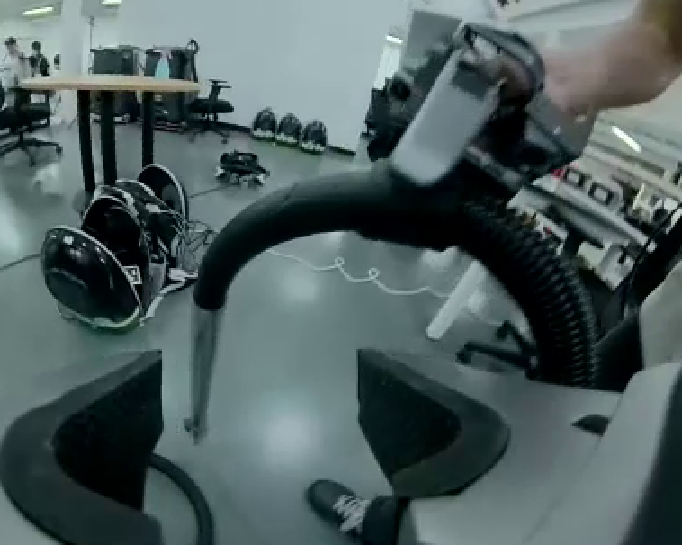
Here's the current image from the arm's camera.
### Do you think the spot at pixel (x=215, y=27) or the spot at pixel (x=391, y=249) is closer to the camera?
A. the spot at pixel (x=215, y=27)
B. the spot at pixel (x=391, y=249)
B

### Which is the far one, the spot at pixel (x=353, y=331) or the spot at pixel (x=364, y=76)?
A. the spot at pixel (x=353, y=331)
B. the spot at pixel (x=364, y=76)
B

### At what distance from the camera does the spot at pixel (x=285, y=89) appear?
A. 6.09 m
B. 3.11 m
C. 11.91 m
D. 1.59 m
B

### How much is the distance from the spot at pixel (x=353, y=331) to the spot at pixel (x=83, y=9)?
A. 4.26 m
B. 2.90 m
A

### Say the depth of the spot at pixel (x=306, y=69).
A. 5.78 m
B. 3.01 m
B

### Could you estimate how far the spot at pixel (x=83, y=9) is from the camera?
A. 0.71 m
B. 1.25 m
C. 0.40 m
B

